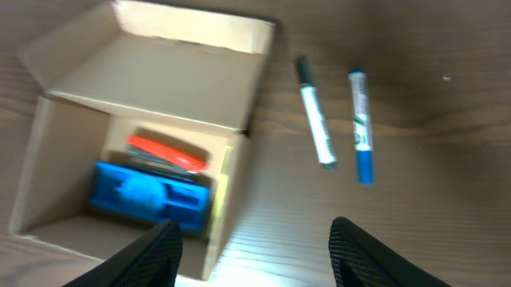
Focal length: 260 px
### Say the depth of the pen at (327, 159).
Estimated at 303 millimetres.

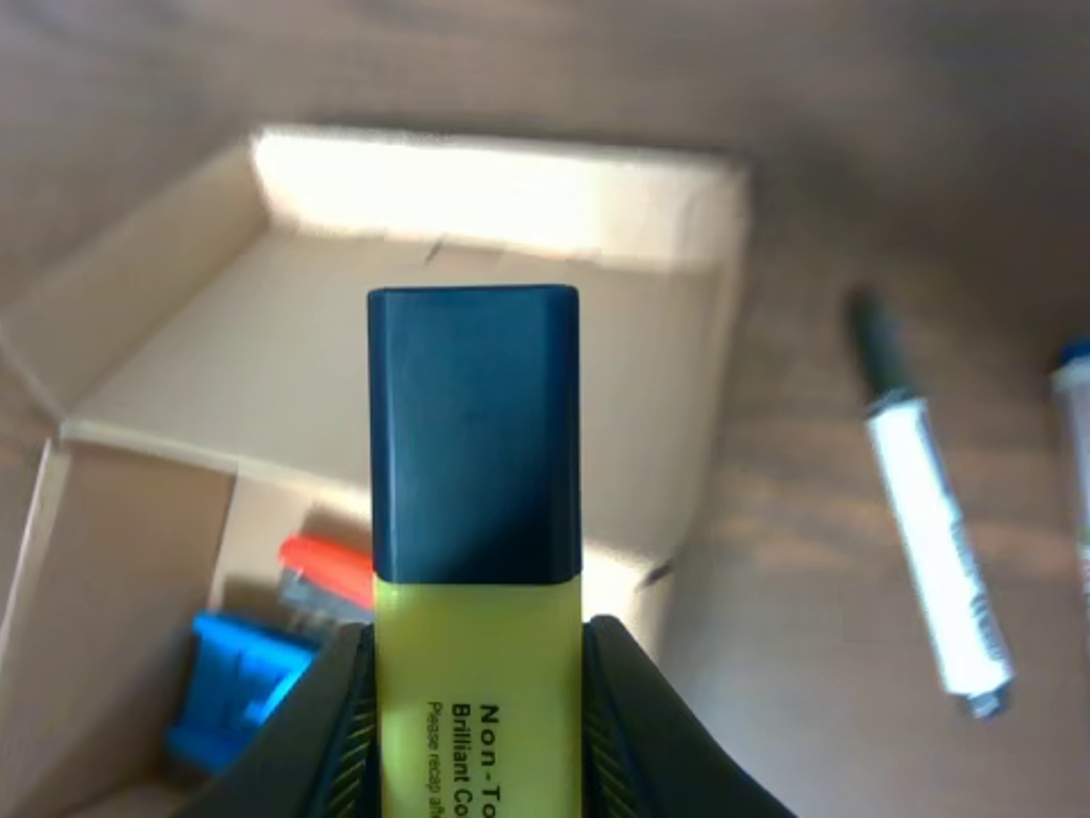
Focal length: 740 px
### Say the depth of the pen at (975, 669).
Estimated at 231 millimetres.

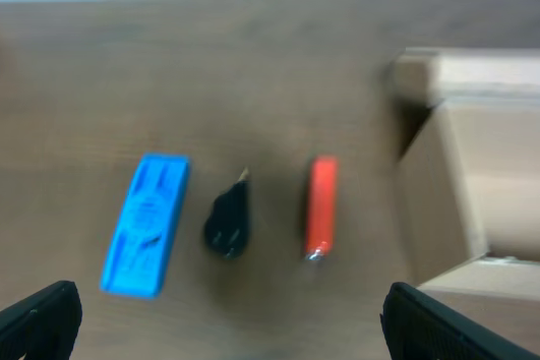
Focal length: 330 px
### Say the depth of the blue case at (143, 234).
Estimated at 316 millimetres.

